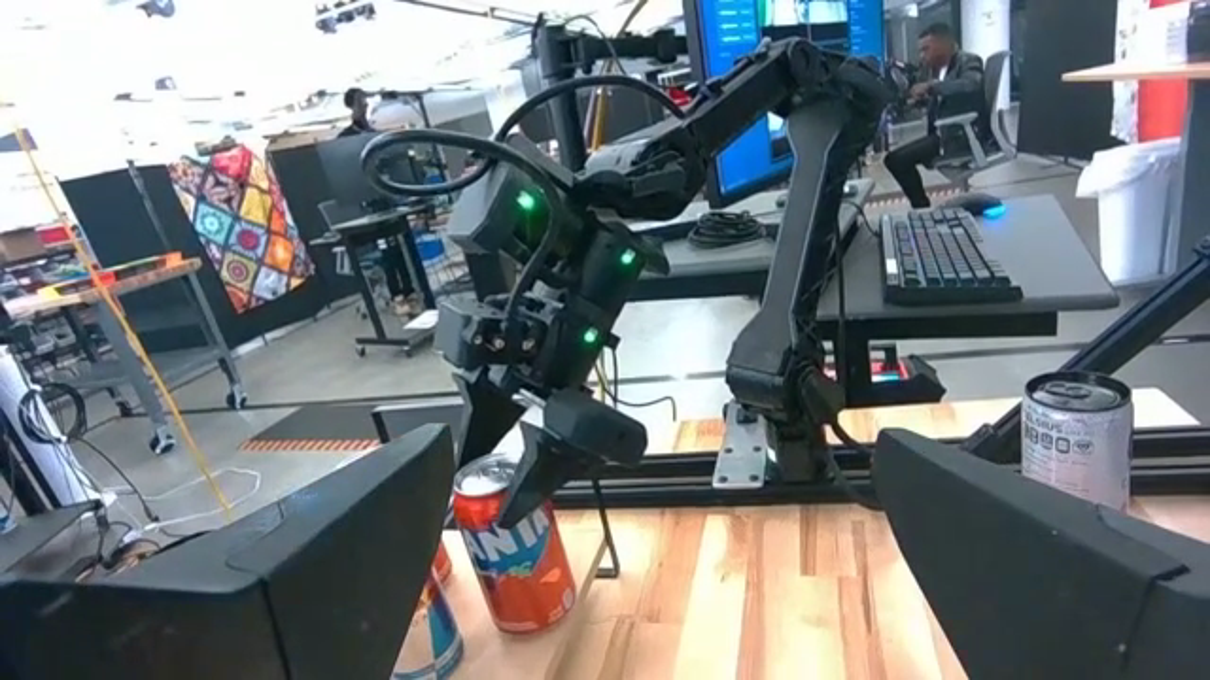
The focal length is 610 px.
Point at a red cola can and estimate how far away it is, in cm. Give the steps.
Pixel: (518, 558)
Endpoints: (483, 457), (545, 627)
Size in the image = sqrt((545 - 483)^2 + (627 - 457)^2) = 181 px
Actual size ≈ 13.1 cm
Depth = focal length * actual size / size in the image = 610 * 13.1 / 181 = 44.1 cm
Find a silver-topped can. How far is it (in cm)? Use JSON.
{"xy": [1078, 408], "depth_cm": 36.6}
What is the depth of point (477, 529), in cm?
41.1
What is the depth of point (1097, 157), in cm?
276.6
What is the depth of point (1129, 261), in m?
2.783
